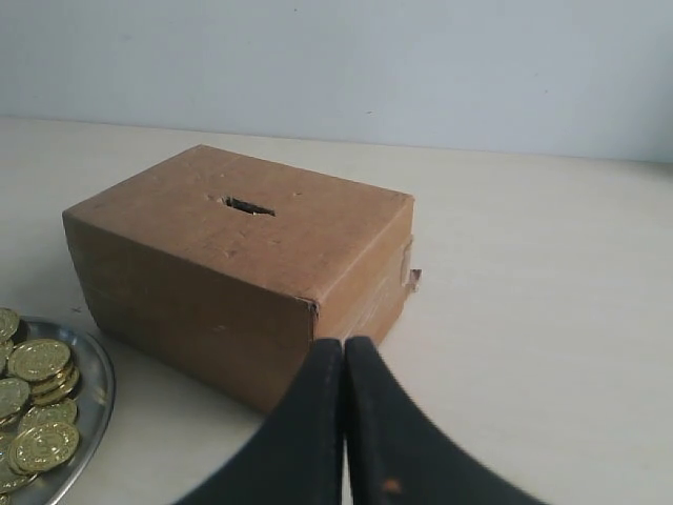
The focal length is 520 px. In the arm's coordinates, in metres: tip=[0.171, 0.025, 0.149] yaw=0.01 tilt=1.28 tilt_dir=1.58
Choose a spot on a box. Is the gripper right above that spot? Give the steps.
Box: at (221, 260)
Spot straight below the gripper: below the picture
Error right in the picture ≈ -0.063 m
Error up in the picture ≈ 0.145 m
Picture right, in the arm's axes = (cos(yaw), sin(yaw)) = (cos(0.01), sin(0.01)) = (1.000, 0.010)
Picture up, in the arm's axes = (-sin(yaw), cos(yaw)) = (-0.010, 1.000)
Move = error right × picture right + error up × picture up = -0.063 × (1.000, 0.010) + 0.145 × (-0.010, 1.000) = (-0.064, 0.144) m
Target = tip + move = (0.171, 0.025) + (-0.064, 0.144) = (0.107, 0.169) m
Distance to move = √((-0.064)² + 0.144²) = 0.158 m
Lined up (within 0.02 m)? 0.158 ≥ 0.02, so no
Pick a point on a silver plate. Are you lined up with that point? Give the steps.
Silver plate: at (95, 397)
Spot straight below the gripper: below the picture
Error right in the picture ≈ -0.152 m
Error up in the picture ≈ 0.129 m
Picture right, in the arm's axes = (cos(yaw), sin(yaw)) = (cos(0.01), sin(0.01)) = (1.000, 0.010)
Picture up, in the arm's axes = (-sin(yaw), cos(yaw)) = (-0.010, 1.000)
Move = error right × picture right + error up × picture up = -0.152 × (1.000, 0.010) + 0.129 × (-0.010, 1.000) = (-0.153, 0.127) m
Target = tip + move = (0.171, 0.025) + (-0.153, 0.127) = (0.018, 0.152) m
Distance to move = √((-0.153)² + 0.127²) = 0.199 m
Lined up (within 0.02 m)? 0.199 ≥ 0.02, so no
